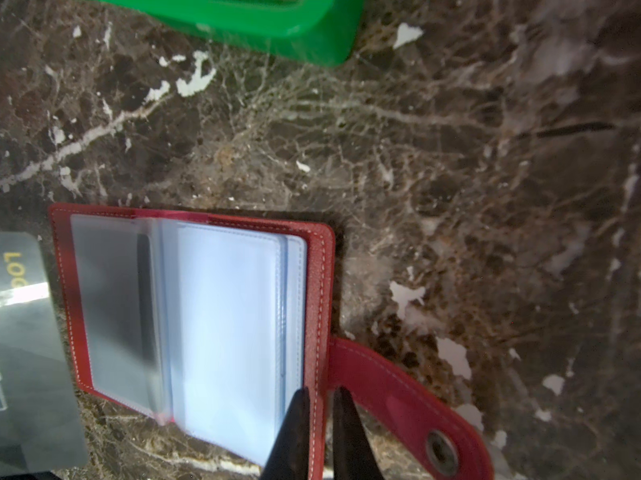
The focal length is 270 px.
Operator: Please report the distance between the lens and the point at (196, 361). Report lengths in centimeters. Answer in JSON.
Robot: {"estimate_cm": 12.0}
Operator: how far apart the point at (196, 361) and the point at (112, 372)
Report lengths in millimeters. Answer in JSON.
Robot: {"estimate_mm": 63}
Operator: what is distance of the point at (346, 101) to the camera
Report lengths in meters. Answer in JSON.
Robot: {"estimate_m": 0.095}
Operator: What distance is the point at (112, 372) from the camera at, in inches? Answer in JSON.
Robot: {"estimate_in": 5.6}
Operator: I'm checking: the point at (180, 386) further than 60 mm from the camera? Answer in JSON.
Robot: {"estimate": true}
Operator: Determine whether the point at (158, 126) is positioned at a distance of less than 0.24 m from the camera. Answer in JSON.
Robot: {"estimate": true}
